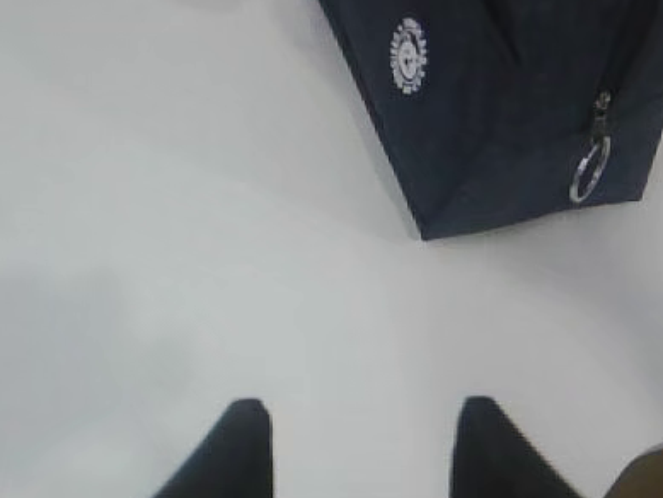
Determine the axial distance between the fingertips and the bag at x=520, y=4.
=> About 21.7 cm
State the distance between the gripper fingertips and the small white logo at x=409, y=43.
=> About 29.1 cm
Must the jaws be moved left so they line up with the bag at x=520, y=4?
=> No
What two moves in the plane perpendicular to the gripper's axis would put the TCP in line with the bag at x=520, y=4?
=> Right 5.9 cm, up 4.2 cm
